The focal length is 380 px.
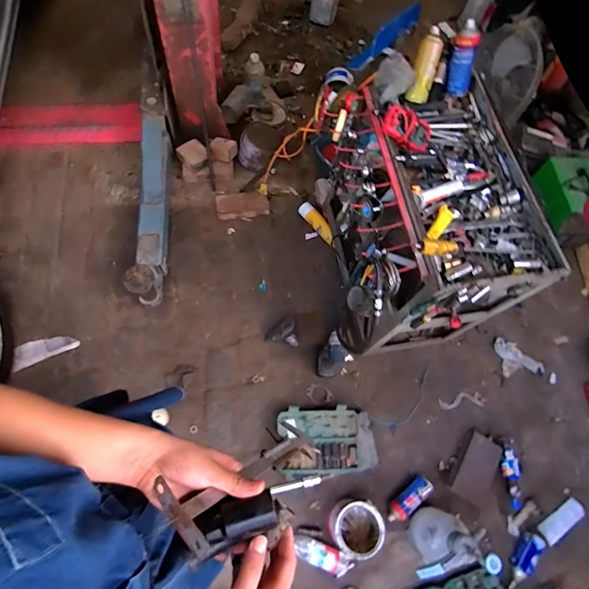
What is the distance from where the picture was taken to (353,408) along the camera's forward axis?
1400 millimetres

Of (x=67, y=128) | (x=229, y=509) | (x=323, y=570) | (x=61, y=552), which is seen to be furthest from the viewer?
(x=67, y=128)

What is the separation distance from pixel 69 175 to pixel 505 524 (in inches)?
88.51

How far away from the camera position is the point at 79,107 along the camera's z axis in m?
1.782

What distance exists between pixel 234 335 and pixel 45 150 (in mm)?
1223

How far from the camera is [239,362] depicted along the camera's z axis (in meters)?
1.470

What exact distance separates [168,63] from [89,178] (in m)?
0.618

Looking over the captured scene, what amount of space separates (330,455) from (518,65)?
1.814m

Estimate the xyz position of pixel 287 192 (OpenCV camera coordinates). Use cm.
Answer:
(-3.2, -46.4, 174.8)

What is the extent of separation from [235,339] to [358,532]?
792mm

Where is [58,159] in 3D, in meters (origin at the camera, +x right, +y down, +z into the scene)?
(-1.072, -0.612, 1.739)

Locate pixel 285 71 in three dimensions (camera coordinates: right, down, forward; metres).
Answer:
(-0.047, -1.210, 2.076)

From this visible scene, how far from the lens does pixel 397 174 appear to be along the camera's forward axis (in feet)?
3.198

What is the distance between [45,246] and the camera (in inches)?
63.09

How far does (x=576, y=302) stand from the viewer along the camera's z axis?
66.34 inches

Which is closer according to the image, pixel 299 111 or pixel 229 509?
pixel 229 509

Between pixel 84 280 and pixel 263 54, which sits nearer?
pixel 84 280

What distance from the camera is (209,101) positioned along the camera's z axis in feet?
5.110

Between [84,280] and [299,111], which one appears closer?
[84,280]

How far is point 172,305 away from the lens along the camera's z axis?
152.8 cm

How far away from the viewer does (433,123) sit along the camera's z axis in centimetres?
107.0

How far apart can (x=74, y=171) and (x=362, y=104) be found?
1.358 meters

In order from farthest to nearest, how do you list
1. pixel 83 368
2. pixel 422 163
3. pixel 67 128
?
1. pixel 67 128
2. pixel 83 368
3. pixel 422 163
